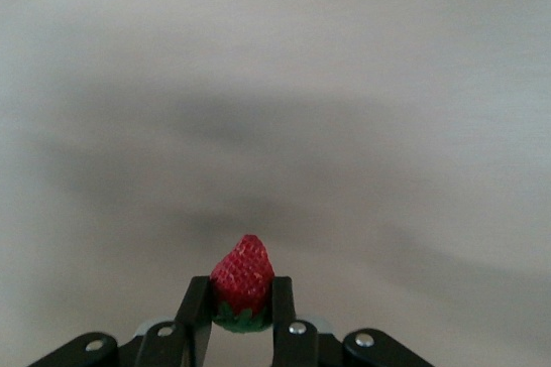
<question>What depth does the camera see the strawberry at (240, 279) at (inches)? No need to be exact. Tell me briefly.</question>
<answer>The camera is separated from the strawberry at (240, 279) by 6 in.</answer>
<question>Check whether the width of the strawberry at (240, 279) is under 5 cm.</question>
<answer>Yep.</answer>
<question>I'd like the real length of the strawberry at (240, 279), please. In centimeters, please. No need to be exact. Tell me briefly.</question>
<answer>The actual length of the strawberry at (240, 279) is close to 4 cm.</answer>
